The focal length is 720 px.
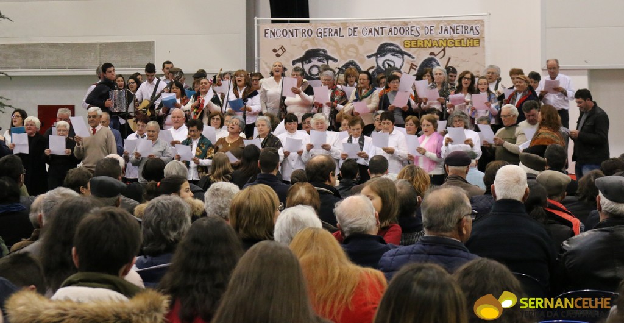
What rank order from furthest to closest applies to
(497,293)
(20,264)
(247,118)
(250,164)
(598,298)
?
(247,118), (250,164), (598,298), (20,264), (497,293)

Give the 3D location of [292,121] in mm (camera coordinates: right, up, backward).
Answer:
(-247, 513, -9219)

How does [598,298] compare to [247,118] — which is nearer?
[598,298]

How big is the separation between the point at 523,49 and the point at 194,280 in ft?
38.5

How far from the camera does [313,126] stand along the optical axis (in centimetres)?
909

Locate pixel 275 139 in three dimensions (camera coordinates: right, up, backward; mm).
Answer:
(-456, 275, -8875)

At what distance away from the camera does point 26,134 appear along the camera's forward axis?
9.78 m

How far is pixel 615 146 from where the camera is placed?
1298cm

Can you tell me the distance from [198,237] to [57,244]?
694mm

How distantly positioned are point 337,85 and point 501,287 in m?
8.54

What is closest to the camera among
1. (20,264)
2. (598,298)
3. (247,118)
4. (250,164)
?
(20,264)

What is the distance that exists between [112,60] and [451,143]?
8610mm

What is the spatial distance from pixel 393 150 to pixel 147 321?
6825 mm

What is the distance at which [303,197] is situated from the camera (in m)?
4.73

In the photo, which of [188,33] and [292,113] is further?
[188,33]

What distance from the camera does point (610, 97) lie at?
13094 mm

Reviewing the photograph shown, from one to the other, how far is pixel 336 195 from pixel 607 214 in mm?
2198

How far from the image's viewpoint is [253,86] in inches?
425

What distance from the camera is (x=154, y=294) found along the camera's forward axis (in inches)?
83.2

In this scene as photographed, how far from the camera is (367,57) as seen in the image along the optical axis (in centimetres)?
1258

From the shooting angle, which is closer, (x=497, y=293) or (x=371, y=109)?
(x=497, y=293)

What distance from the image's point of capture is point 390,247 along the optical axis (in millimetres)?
3682

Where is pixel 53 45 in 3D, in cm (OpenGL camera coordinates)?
(-539, 242, -1494)
